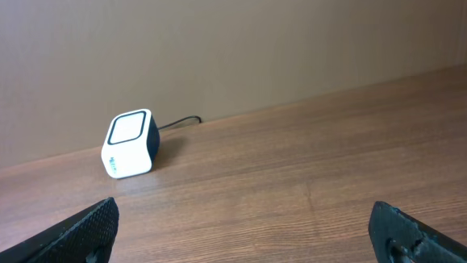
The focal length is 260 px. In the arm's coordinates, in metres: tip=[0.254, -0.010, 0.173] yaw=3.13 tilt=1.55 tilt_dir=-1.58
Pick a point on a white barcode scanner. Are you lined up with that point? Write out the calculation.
White barcode scanner: at (131, 142)
Going straight down, the gripper lands: below the picture
Offset right in the picture ≈ -0.242 m
Offset up in the picture ≈ 0.344 m
Picture right, in the arm's axes = (cos(yaw), sin(yaw)) = (cos(3.13), sin(3.13)) = (-1.000, 0.012)
Picture up, in the arm's axes = (-sin(yaw), cos(yaw)) = (-0.012, -1.000)
Move = offset right × picture right + offset up × picture up = -0.242 × (-1.000, 0.012) + 0.344 × (-0.012, -1.000) = (0.238, -0.347) m
Target = tip + move = (0.254, -0.010) + (0.238, -0.347) = (0.492, -0.357) m
Distance to move = √(0.238² + (-0.347)²) = 0.421 m
Lined up (within 0.02 m)? 0.421 ≥ 0.02, so no
